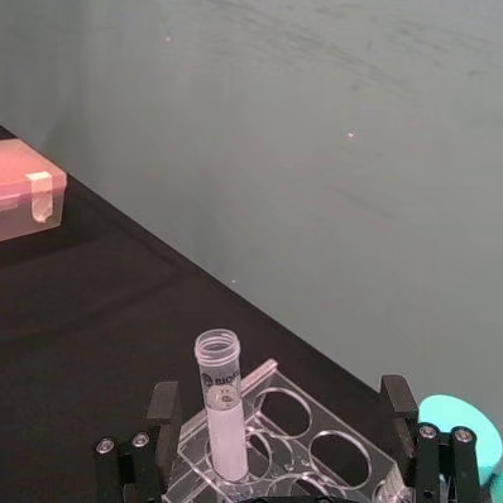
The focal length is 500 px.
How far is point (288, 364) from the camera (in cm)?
37.7
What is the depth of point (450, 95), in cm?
61.8
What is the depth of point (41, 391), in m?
0.304
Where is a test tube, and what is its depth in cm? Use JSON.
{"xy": [218, 403], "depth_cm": 20.5}
